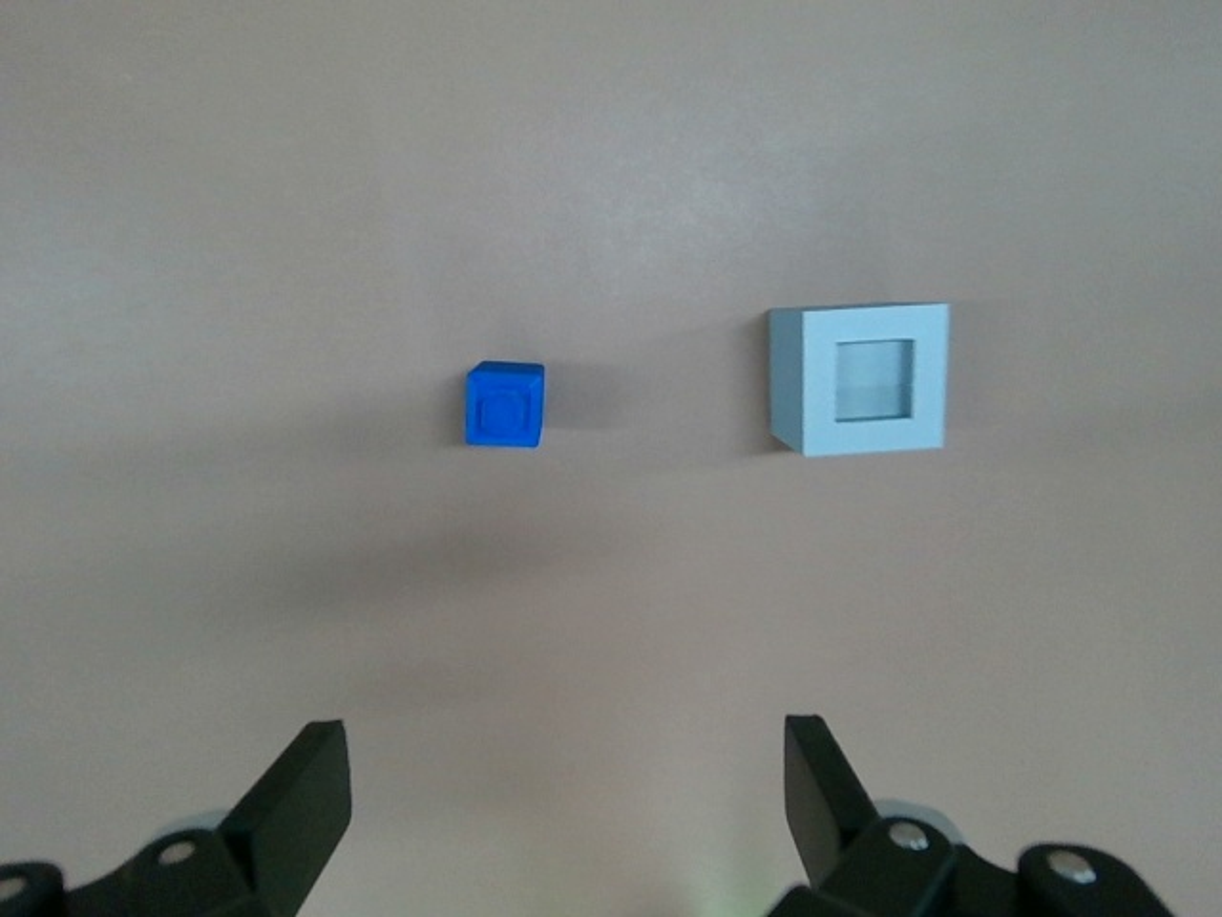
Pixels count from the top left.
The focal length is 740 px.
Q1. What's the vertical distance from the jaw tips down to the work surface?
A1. The tips are 387 mm up.

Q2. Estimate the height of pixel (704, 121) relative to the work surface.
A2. Its height is 0 mm.

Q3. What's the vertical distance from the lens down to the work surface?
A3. The camera is at 526 mm.

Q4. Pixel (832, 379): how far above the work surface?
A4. Its height is 80 mm.

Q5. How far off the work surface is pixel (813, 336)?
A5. Its height is 77 mm.

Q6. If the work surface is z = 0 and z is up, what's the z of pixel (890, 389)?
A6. It's 74 mm up.

